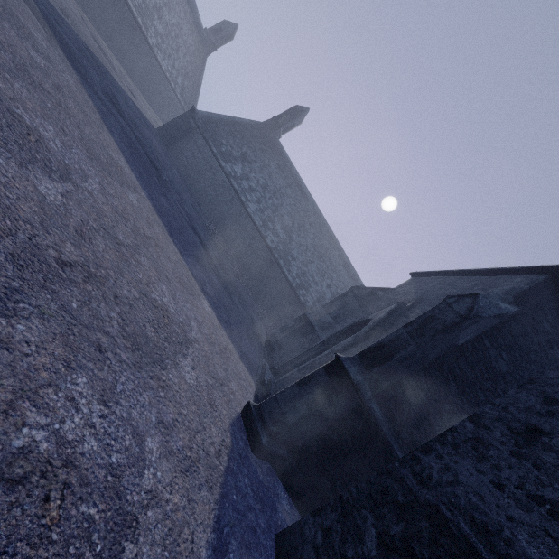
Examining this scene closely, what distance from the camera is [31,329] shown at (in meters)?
2.51

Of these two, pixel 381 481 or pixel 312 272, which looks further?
pixel 312 272

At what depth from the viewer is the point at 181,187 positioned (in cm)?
1714

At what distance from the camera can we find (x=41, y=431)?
7.00 ft

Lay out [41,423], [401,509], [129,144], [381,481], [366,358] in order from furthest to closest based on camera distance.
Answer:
[129,144], [366,358], [381,481], [401,509], [41,423]

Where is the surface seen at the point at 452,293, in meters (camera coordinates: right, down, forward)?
(5.25, 0.40, 8.71)

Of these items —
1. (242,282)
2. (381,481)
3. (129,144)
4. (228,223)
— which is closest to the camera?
(381,481)

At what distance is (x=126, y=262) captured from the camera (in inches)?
194

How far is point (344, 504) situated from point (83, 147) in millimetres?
8026

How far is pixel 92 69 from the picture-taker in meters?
11.2

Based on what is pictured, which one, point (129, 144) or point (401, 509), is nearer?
point (401, 509)

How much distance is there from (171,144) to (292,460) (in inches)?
869

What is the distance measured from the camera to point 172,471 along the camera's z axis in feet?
10.5

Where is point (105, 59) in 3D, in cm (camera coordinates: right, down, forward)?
(-987, -1251, 1627)

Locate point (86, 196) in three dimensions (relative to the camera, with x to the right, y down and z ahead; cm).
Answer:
(-323, -139, 483)

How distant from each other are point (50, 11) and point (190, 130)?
1159cm

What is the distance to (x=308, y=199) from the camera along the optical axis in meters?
27.3

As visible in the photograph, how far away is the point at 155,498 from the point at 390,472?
3.48 m

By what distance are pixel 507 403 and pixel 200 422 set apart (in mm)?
4726

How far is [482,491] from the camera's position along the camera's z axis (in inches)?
137

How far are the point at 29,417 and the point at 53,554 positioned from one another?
0.86m

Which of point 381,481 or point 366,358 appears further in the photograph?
point 366,358

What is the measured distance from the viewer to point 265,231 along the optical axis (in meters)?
21.3
